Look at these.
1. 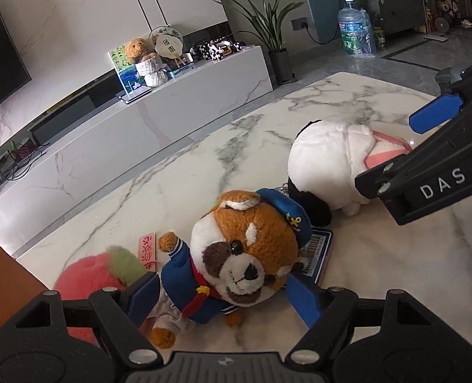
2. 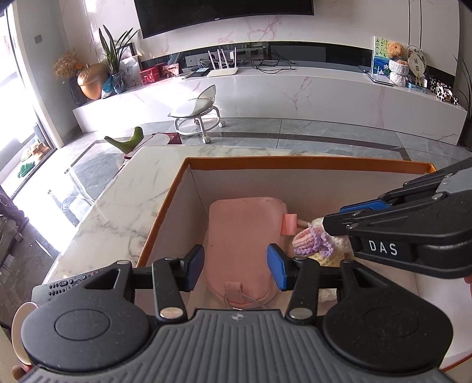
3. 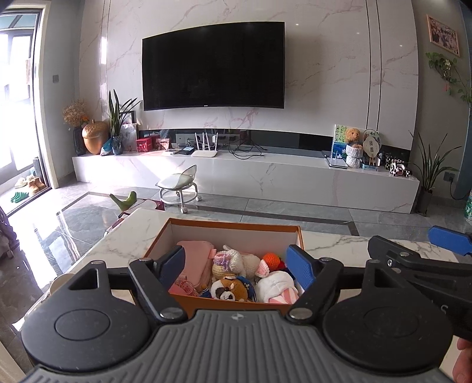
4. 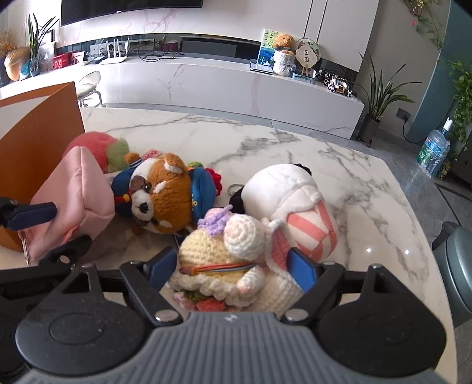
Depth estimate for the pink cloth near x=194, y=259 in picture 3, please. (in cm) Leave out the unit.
45.1
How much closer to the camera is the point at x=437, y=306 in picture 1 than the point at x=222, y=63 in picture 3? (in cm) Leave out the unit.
128.9
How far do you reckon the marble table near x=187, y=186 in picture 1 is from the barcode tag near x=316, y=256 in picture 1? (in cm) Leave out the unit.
19.1
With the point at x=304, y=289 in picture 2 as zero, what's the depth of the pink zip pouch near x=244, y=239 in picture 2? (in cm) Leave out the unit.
15.0
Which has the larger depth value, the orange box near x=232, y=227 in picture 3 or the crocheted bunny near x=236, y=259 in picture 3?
orange box
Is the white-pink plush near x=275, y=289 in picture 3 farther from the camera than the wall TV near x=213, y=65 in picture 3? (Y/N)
N
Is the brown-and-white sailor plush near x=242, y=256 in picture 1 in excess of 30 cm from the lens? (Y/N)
N
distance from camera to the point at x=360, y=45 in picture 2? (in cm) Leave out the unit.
102.7
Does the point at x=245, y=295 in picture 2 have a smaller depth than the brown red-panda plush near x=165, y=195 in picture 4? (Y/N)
N
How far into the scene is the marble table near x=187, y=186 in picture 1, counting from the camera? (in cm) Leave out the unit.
33.4
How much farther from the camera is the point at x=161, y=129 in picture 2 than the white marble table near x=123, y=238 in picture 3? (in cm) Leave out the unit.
90.8
